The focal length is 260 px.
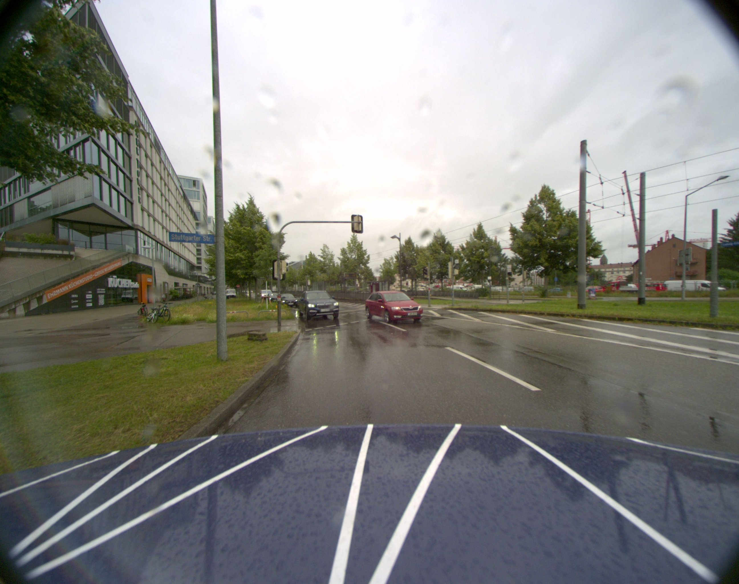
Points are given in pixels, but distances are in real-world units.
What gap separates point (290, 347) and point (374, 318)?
6776 mm

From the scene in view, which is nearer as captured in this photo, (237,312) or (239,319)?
(239,319)

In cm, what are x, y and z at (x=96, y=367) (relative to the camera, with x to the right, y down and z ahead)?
(-635, 168, 600)

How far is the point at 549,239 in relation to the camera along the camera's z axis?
104ft

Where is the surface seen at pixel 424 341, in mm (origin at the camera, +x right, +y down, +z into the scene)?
(1664, 1433, 7985)

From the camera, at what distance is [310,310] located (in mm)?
14242

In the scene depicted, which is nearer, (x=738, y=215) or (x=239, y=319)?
(x=239, y=319)

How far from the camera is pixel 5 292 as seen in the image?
55.7 feet

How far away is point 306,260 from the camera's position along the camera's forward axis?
165 feet

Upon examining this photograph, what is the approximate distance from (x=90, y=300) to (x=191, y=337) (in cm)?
2276

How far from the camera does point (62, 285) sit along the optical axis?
20.0m

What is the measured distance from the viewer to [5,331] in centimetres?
1154

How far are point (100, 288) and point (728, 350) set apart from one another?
38850 mm

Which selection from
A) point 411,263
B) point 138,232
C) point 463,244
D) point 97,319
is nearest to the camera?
point 97,319

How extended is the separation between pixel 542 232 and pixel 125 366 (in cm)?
3950

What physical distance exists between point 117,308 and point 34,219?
18450 millimetres

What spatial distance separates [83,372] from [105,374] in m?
0.65

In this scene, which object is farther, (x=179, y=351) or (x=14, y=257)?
(x=14, y=257)

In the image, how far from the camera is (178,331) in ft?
37.5

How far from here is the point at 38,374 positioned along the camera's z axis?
5.40 meters

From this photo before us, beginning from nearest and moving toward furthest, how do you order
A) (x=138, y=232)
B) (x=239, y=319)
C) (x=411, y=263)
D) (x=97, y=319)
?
(x=239, y=319), (x=97, y=319), (x=138, y=232), (x=411, y=263)

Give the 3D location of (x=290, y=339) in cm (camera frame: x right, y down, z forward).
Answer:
(-269, 151, 873)

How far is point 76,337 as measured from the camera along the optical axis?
393 inches
